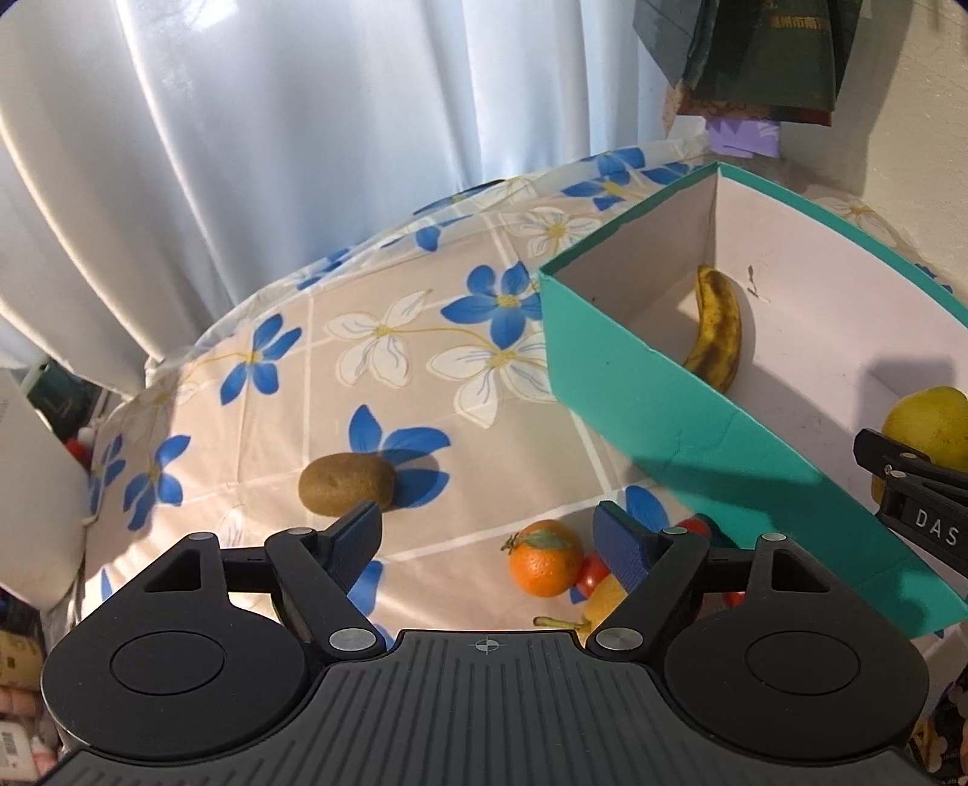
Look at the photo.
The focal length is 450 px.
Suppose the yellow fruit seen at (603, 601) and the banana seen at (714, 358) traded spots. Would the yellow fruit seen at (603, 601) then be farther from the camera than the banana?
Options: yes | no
yes
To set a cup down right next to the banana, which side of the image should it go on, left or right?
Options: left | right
right
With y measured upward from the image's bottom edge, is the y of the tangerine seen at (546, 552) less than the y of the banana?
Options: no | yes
yes
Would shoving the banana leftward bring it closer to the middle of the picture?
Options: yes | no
yes
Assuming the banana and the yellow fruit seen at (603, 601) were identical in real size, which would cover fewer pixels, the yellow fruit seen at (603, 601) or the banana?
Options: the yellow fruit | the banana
the banana
